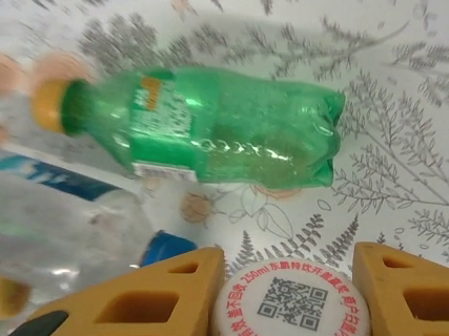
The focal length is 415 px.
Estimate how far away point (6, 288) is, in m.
0.218
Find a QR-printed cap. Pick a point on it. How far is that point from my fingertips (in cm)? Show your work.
Where the fingertips would meet: pixel (288, 266), depth: about 9.4 cm
QR-printed cap: pixel (290, 327), depth: about 6.9 cm
Ahead = object depth - fingertip depth = 6.9 - 9.4 = -2.5 cm
Right of the fingertips: about 0.0 cm
Down from the fingertips: about 0.1 cm
Total distance = sqrt(ahead^2 + right^2 + down^2) = sqrt((-2.5)^2 + 0.0^2 + 0.1^2) = 2.5 cm
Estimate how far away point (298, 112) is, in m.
0.197
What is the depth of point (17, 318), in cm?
22.4
